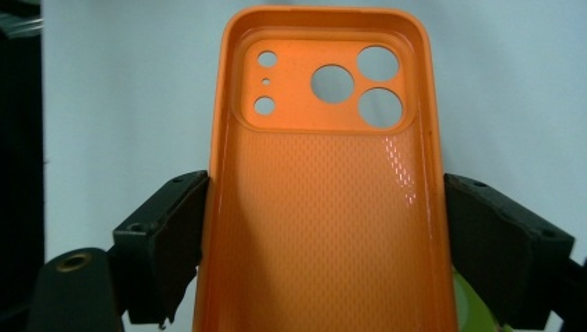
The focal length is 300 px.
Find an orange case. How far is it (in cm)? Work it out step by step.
Location: (327, 260)
Edge pixels: (211, 169), (440, 169)
Apparent span = 440 - 211 = 229 px
Real span ~ 6.5 cm
Depth = focal length * real span / apparent span = 300 * 6.5 / 229 = 8.5 cm
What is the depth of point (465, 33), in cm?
20.1
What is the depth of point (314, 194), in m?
0.090
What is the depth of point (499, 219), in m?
0.064
